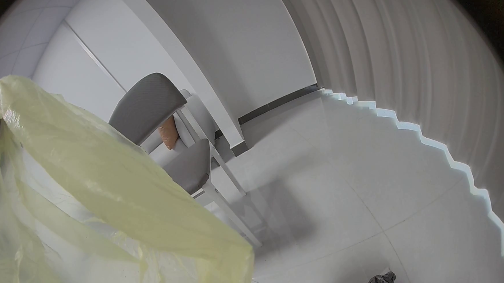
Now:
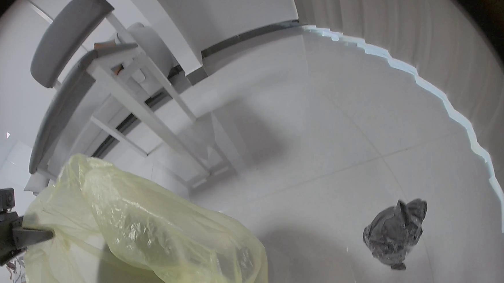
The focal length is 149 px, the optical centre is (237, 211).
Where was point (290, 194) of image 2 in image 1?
[319, 262]
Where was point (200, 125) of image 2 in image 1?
[249, 199]
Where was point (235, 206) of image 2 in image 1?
[282, 270]
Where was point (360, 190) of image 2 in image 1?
[365, 258]
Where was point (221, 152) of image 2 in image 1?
[269, 227]
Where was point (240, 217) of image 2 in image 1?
[286, 277]
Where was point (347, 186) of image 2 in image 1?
[357, 256]
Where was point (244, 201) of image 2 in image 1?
[288, 266]
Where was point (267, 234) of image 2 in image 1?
out of view
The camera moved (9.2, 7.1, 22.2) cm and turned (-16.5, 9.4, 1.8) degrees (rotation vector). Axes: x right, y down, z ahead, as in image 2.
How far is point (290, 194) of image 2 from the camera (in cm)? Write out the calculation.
In image 1: (319, 262)
Lens distortion: too large to triangulate
Estimated depth: about 35.5 cm
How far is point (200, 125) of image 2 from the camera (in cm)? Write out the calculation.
In image 1: (249, 199)
Lens distortion: too large to triangulate
Estimated depth: about 60.3 cm
